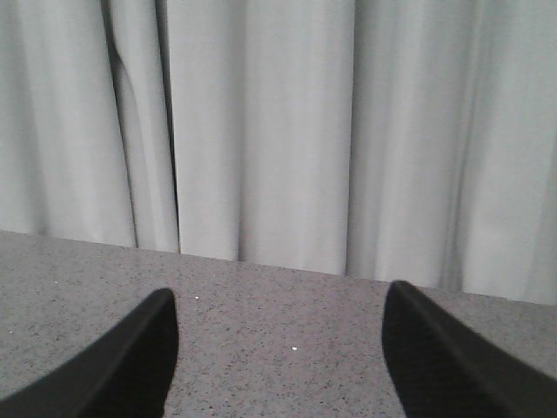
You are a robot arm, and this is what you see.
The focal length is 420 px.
- How far does the camera sit from the spot at pixel x=477, y=159, in cm? Reply in plain English.
- From the viewpoint of this photo, the spot at pixel x=477, y=159 is 56.6 cm away.
- Find the distance between the spot at pixel x=37, y=106 and the camera. Report lengths in cm. Reply in plain English.
- The depth at the spot at pixel x=37, y=106 is 67.8 cm.
- Range to the spot at pixel x=155, y=82, in cm? Reply in plain English.
- The distance between the lens and the spot at pixel x=155, y=82 is 59.5 cm.
